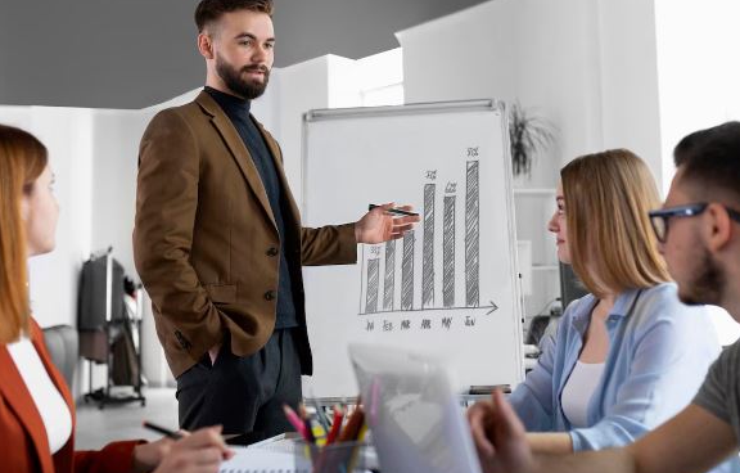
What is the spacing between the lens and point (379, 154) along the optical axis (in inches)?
118

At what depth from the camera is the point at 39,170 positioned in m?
1.19

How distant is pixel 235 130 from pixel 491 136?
95 centimetres

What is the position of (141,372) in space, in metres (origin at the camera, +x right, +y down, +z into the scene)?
(-2.45, 1.46, 9.44)

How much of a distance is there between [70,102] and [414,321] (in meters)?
6.14

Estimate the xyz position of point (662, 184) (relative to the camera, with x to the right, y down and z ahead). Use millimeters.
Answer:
(1590, -283, 4691)

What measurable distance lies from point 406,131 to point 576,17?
3338 millimetres

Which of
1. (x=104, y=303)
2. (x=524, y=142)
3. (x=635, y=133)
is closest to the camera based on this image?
(x=635, y=133)

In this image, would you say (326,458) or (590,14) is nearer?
(326,458)

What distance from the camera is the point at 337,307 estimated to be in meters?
2.88

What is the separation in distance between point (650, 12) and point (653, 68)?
1.02 ft

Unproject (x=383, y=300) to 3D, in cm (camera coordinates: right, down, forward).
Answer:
(4, 21, 284)

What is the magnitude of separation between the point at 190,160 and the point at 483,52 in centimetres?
517

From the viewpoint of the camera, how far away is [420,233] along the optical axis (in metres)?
2.87

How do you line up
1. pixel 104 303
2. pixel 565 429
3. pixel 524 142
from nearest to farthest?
pixel 565 429, pixel 524 142, pixel 104 303

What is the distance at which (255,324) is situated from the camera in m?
2.23

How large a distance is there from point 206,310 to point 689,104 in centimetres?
342

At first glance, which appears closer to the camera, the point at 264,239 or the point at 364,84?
the point at 264,239

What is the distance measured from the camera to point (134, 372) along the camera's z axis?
8694 mm

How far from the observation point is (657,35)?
183 inches

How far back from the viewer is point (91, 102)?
8225mm

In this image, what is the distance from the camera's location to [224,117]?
2391 mm
